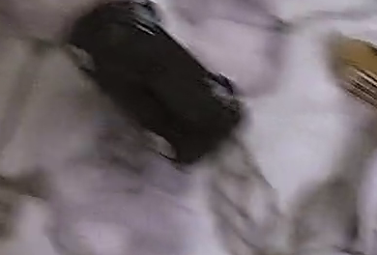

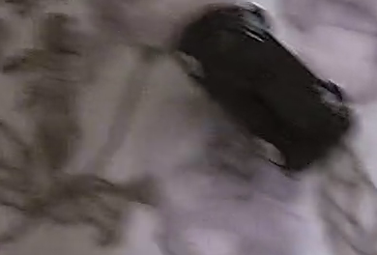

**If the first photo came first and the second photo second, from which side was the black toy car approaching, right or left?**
Left

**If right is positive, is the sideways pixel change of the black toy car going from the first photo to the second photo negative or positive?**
Positive

